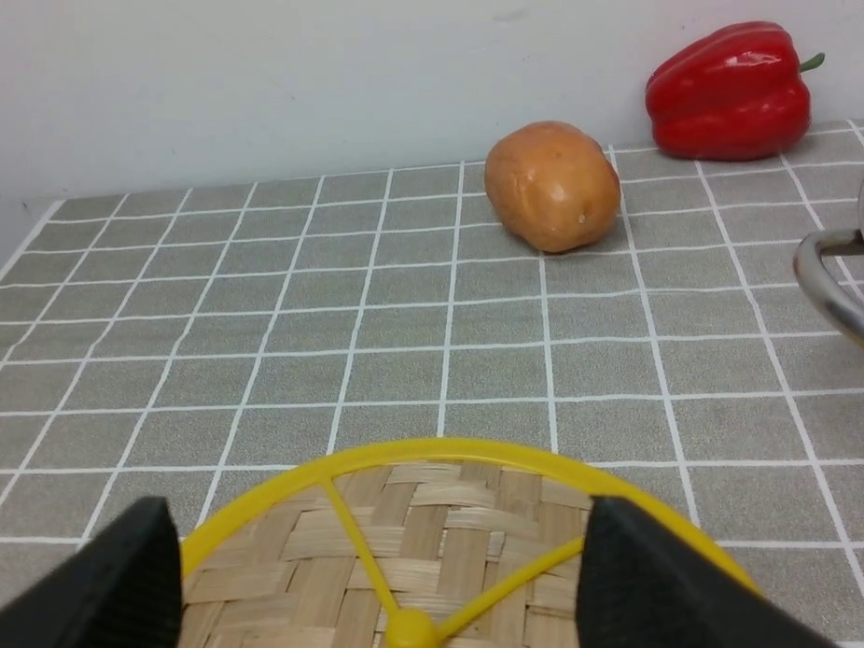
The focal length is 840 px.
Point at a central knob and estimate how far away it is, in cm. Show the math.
Pixel: (410, 636)
Edge pixels: (386, 640), (438, 640)
Apparent span = 438 − 386 = 52 px
Real span ≈ 1.4 cm
Distance = focal length × real span / apparent span = 840 × 1.4 / 52 = 22.6 cm
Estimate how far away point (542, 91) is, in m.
0.561
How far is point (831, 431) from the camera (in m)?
0.337
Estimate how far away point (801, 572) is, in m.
0.288
